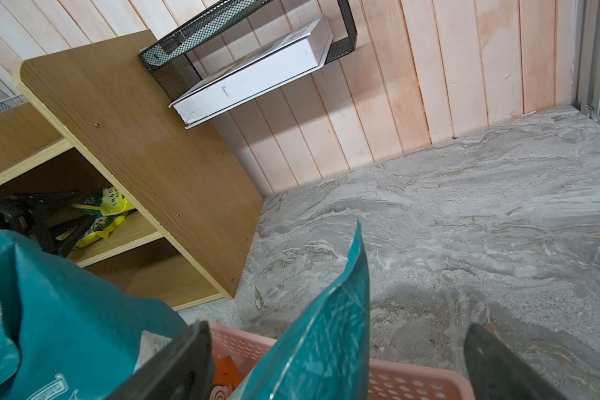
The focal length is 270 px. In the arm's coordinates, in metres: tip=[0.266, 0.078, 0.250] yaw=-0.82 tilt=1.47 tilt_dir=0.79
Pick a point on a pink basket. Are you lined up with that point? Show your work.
Pink basket: at (418, 397)
Where the gripper would land if it went straight down: below the picture
Gap right in the picture ≈ -0.010 m
Gap up in the picture ≈ 0.055 m
Picture right, in the arm's axes = (cos(yaw), sin(yaw)) = (cos(-0.82), sin(-0.82)) = (0.682, -0.731)
Picture up, in the arm's axes = (-sin(yaw), cos(yaw)) = (0.731, 0.682)
Move = gap right × picture right + gap up × picture up = -0.010 × (0.682, -0.731) + 0.055 × (0.731, 0.682) = (0.033, 0.045) m
New position = tip + move = (0.266, 0.078) + (0.033, 0.045) = (0.299, 0.123) m
Distance to move = √(0.033² + 0.045²) = 0.056 m
Lined up (within 0.02 m)? 0.056 ≥ 0.02, so no
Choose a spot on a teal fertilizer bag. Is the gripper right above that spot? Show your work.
Teal fertilizer bag: at (76, 335)
Where the gripper would land if it went straight down: below the picture
Gap right in the picture ≈ -0.189 m
Gap up in the picture ≈ 0.045 m
Picture right, in the arm's axes = (cos(yaw), sin(yaw)) = (cos(-0.82), sin(-0.82)) = (0.682, -0.731)
Picture up, in the arm's axes = (-sin(yaw), cos(yaw)) = (0.731, 0.682)
Move = gap right × picture right + gap up × picture up = -0.189 × (0.682, -0.731) + 0.045 × (0.731, 0.682) = (-0.096, 0.169) m
New position = tip + move = (0.266, 0.078) + (-0.096, 0.169) = (0.170, 0.247) m
Distance to move = √((-0.096)² + 0.169²) = 0.194 m
Lined up (within 0.02 m)? 0.194 ≥ 0.02, so no
